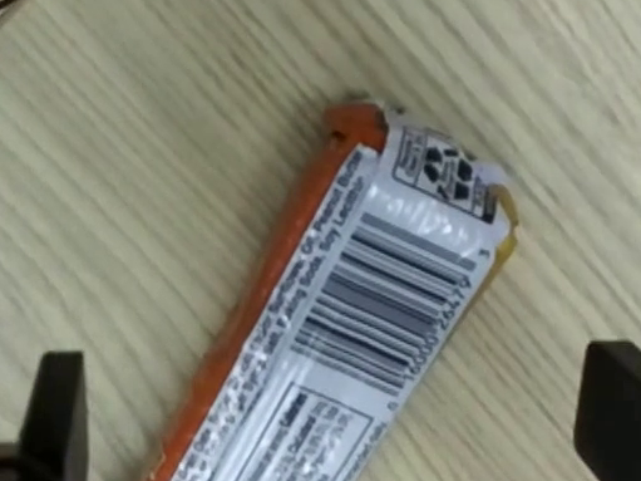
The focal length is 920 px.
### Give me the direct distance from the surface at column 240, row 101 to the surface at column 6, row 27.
53 millimeters

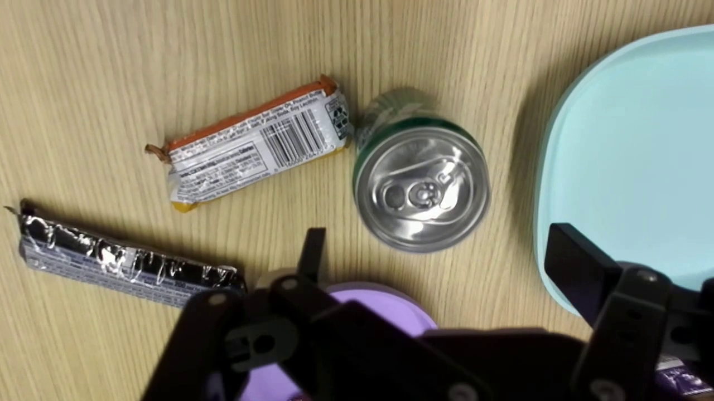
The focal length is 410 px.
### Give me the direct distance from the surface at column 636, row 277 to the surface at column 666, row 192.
211 millimeters

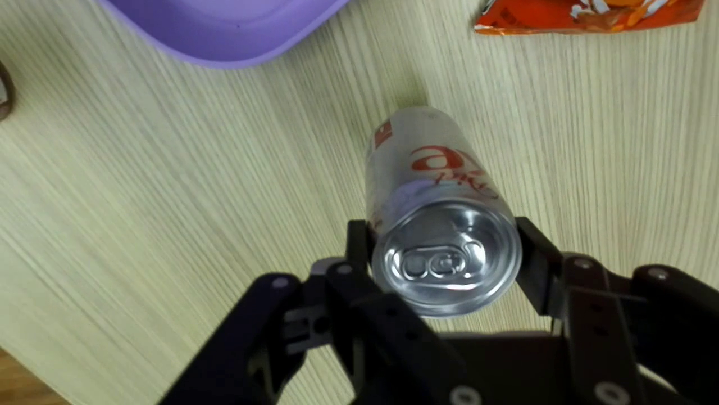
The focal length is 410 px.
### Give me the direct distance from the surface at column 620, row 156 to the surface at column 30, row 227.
430 millimeters

